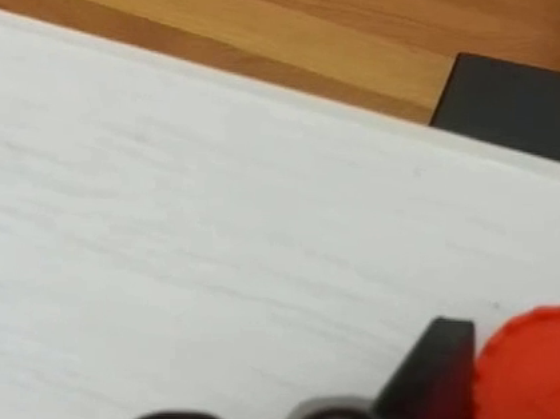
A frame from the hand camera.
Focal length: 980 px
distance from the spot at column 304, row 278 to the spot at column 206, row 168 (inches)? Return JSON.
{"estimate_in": 1.1}
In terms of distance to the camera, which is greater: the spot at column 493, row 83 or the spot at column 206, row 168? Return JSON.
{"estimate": "spot at column 493, row 83"}
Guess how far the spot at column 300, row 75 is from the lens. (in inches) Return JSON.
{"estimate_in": 36.4}
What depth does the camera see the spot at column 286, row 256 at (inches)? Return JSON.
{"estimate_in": 6.9}
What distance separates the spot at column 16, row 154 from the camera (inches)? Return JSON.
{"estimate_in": 7.6}
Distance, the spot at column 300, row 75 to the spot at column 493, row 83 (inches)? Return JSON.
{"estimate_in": 9.5}
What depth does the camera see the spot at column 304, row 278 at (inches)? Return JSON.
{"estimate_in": 6.9}
